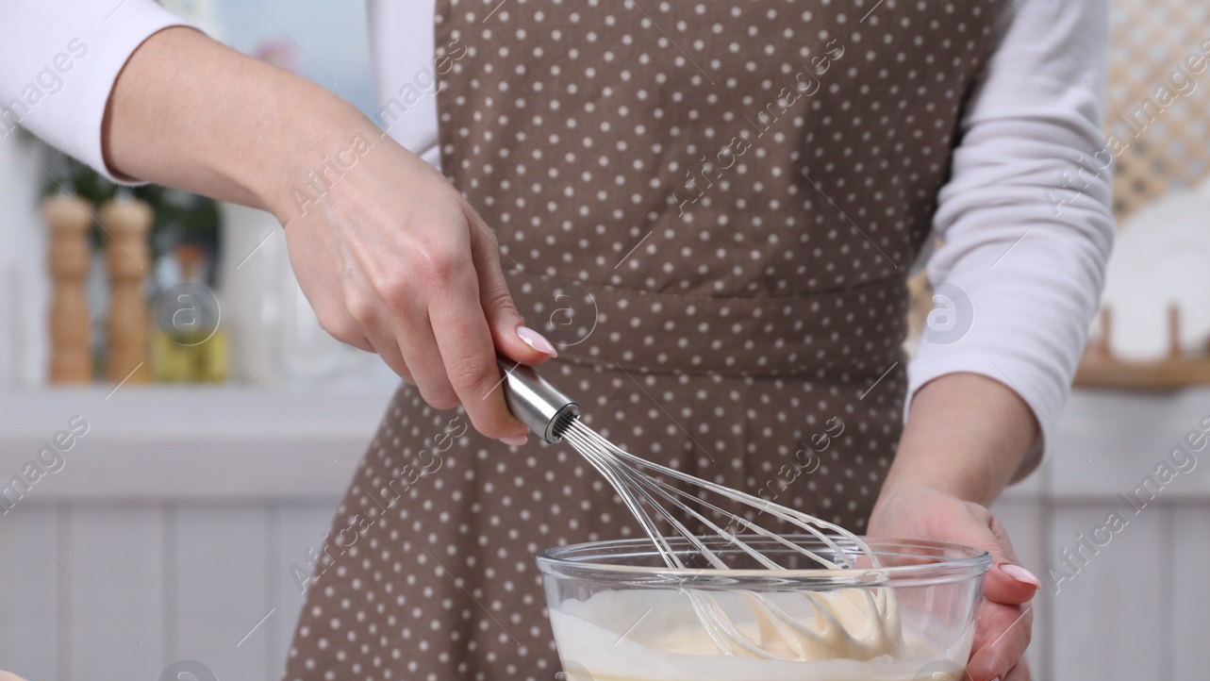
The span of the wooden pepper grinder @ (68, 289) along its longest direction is 0.20 meters.
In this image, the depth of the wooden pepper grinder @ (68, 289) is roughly 2.33 meters.
